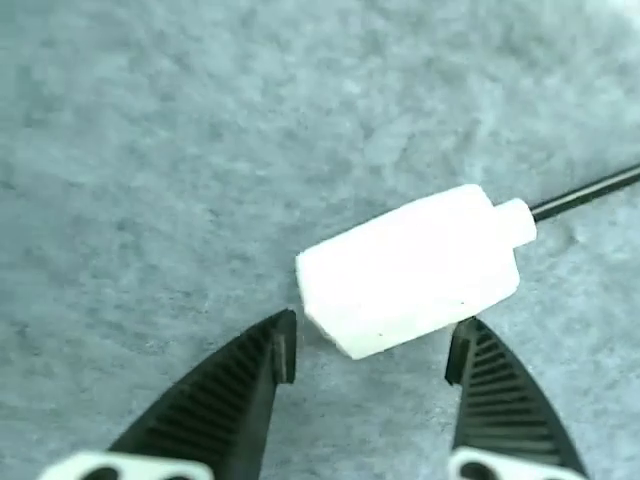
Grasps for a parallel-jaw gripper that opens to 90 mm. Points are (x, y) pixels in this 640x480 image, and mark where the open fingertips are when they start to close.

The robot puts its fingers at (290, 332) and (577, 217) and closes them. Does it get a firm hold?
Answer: Yes

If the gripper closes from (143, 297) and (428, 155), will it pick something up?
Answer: No

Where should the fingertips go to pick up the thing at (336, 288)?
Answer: [[247, 184], [504, 322]]

